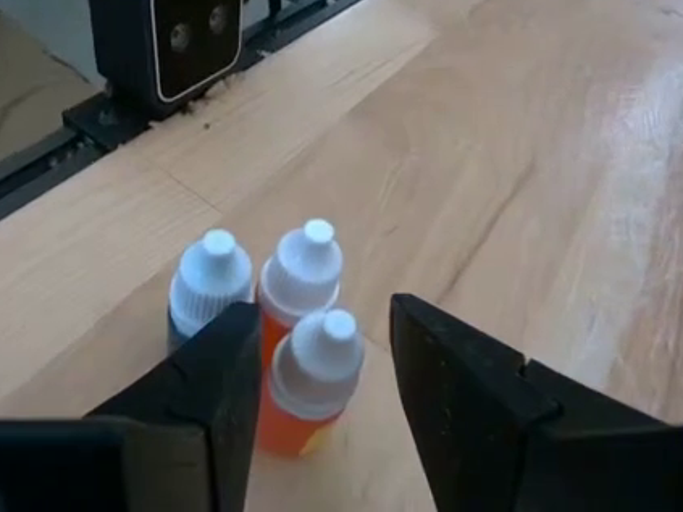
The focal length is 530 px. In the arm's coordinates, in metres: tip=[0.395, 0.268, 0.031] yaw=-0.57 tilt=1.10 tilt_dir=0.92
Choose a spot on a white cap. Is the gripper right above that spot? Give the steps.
White cap: pixel (301, 272)
Spot straight below the gripper: (327, 314)
Gap right in the image ≈ -0.007 m
Gap up in the image ≈ 0.004 m
Image right, in the arm's axes = (cos(yaw), sin(yaw)) = (cos(-0.57), sin(-0.57)) = (0.842, -0.540)
Image up, in the arm's axes = (-sin(yaw), cos(yaw)) = (0.540, 0.842)
Move = gap right × image right + gap up × image up = -0.007 × (0.842, -0.540) + 0.004 × (0.540, 0.842) = (-0.004, 0.007) m
New position = tip + move = (0.395, 0.268) + (-0.004, 0.007) = (0.391, 0.275) m
Distance to move = √((-0.004)² + 0.007²) = 0.008 m
Lined up (within 0.02 m)? 0.008 < 0.02, so yes
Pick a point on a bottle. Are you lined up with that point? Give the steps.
Bottle: pixel (312, 377)
Spot straight below the gripper: (327, 314)
Gap right in the image ≈ -0.005 m
Gap up in the image ≈ -0.016 m
Image right, in the arm's axes = (cos(yaw), sin(yaw)) = (cos(-0.57), sin(-0.57)) = (0.842, -0.540)
Image up, in the arm's axes = (-sin(yaw), cos(yaw)) = (0.540, 0.842)
Move = gap right × image right + gap up × image up = -0.005 × (0.842, -0.540) + (-0.016) × (0.540, 0.842) = (-0.013, -0.011) m
New position = tip + move = (0.395, 0.268) + (-0.013, -0.011) = (0.382, 0.257) m
Distance to move = √((-0.013)² + (-0.011)²) = 0.017 m
Lined up (within 0.02 m)? 0.017 < 0.02, so yes
